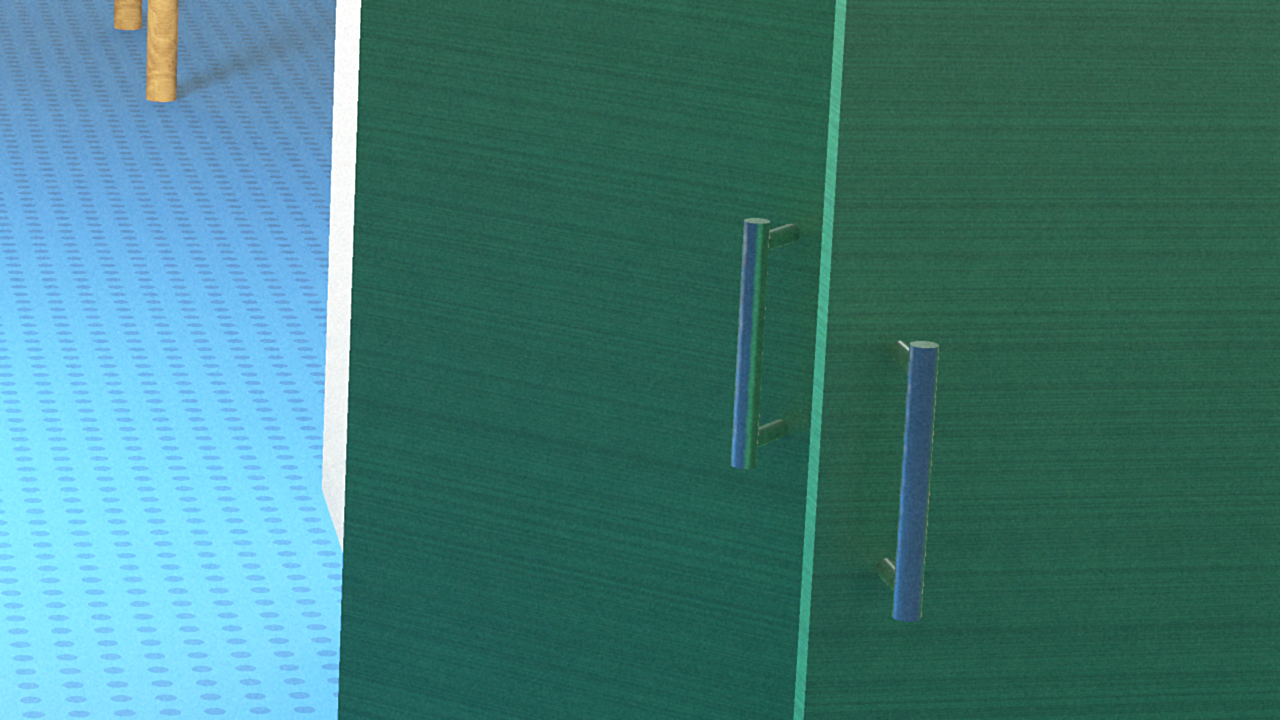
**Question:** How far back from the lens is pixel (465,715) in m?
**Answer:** About 1.94 metres

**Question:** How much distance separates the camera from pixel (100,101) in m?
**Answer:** About 3.93 metres

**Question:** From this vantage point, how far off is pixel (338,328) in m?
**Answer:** About 2.62 metres

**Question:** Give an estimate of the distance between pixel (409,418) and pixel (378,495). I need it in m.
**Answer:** About 0.04 metres

